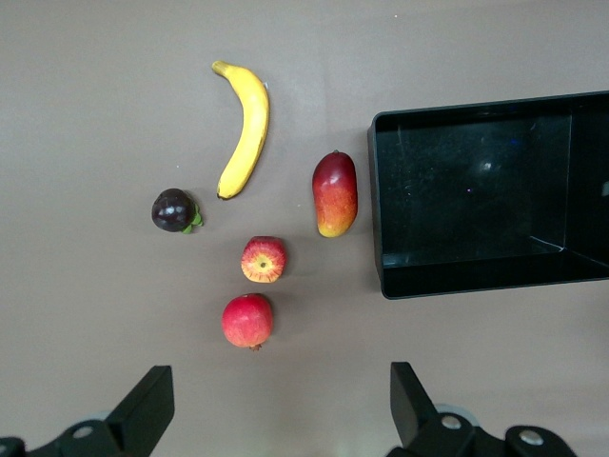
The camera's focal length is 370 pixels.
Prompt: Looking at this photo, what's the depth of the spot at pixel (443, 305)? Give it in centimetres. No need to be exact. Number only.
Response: 60

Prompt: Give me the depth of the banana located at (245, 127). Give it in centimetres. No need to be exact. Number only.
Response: 50

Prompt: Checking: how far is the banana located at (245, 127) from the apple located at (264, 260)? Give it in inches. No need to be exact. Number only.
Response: 7

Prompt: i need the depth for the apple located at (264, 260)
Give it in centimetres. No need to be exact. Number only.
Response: 52

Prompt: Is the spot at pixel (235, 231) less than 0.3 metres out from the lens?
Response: No.

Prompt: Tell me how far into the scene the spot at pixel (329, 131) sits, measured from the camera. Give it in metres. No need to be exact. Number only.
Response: 0.54

